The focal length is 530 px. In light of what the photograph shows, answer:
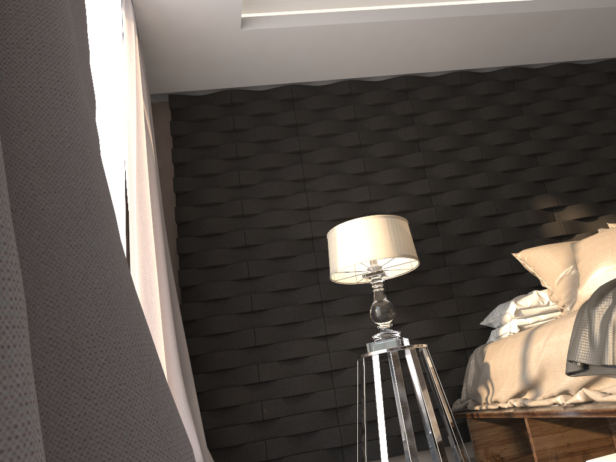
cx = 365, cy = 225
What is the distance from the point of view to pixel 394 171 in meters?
3.43

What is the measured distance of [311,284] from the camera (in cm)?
316

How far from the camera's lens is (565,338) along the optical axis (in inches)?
74.6

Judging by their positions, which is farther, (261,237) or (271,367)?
(261,237)

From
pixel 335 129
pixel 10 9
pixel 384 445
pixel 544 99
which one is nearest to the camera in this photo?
pixel 10 9

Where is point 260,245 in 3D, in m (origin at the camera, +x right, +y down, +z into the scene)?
(-0.64, 0.12, 3.20)

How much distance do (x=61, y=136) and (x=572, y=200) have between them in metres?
3.53

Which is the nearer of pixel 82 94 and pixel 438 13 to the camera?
pixel 82 94

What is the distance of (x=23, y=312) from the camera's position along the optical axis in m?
0.23

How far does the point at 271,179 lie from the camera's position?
336cm

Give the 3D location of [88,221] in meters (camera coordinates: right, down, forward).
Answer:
(-0.20, 0.00, 0.38)

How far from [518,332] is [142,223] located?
1811 millimetres

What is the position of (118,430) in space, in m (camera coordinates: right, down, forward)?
(-0.16, 0.13, 0.34)

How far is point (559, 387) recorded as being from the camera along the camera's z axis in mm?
1828

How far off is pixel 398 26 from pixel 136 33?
1.48 metres

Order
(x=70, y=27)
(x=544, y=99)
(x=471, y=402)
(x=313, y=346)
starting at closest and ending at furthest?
(x=70, y=27)
(x=471, y=402)
(x=313, y=346)
(x=544, y=99)

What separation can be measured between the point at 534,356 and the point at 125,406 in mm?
1990

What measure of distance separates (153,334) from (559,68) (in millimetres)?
3258

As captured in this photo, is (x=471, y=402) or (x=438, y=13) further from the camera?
(x=438, y=13)

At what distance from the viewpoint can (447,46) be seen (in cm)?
349

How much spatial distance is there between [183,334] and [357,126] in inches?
68.5

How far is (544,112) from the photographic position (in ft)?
12.2

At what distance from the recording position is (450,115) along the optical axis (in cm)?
363
